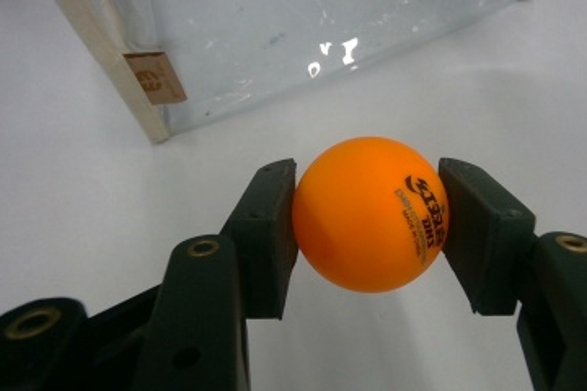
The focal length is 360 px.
Not the length, the width: how wide is the orange ball at pixel (369, 206)? (in inches)

1.6 inches

Identify whichever of the small brown label at pixel (149, 64) and the orange ball at pixel (369, 206) lies farther from the camera.

the small brown label

